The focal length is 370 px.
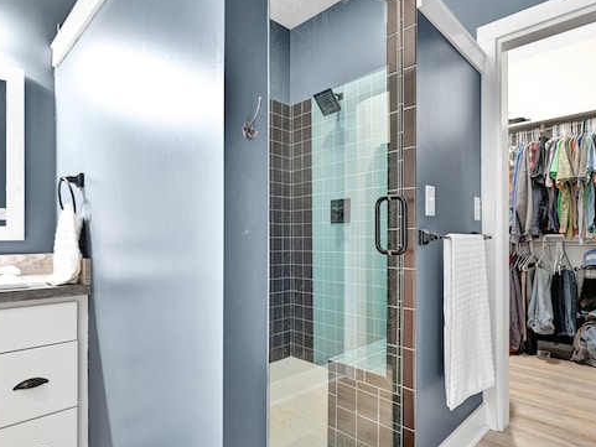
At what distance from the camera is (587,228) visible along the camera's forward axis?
3.15 meters

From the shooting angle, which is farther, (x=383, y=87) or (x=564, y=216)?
(x=564, y=216)

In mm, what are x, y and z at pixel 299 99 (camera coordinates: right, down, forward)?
(4, -383, 1165)

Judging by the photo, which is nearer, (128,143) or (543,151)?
(128,143)

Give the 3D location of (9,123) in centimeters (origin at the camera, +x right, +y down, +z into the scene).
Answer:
(-147, -51, 191)

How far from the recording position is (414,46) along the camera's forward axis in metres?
1.50

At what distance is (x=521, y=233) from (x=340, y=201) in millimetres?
2913

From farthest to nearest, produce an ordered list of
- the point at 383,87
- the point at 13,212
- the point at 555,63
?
the point at 555,63 → the point at 13,212 → the point at 383,87

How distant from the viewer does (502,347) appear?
6.72 feet

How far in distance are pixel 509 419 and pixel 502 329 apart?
579 millimetres

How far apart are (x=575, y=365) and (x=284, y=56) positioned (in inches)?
137

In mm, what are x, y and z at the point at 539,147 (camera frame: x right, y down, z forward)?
(2219, -690, 3411)

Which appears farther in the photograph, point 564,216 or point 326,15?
point 564,216

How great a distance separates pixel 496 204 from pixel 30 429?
2.42 meters

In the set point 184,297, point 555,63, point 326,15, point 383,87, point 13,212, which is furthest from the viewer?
point 555,63

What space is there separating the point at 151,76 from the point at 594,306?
3.83 m

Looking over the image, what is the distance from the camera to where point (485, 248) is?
2021 millimetres

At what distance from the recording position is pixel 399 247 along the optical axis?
4.82 ft

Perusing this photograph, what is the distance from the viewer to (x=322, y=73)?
1253 millimetres

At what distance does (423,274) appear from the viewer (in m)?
1.53

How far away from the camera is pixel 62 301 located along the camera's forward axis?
1.53 m

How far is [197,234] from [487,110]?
1874 mm

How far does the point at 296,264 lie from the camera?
1.14 meters
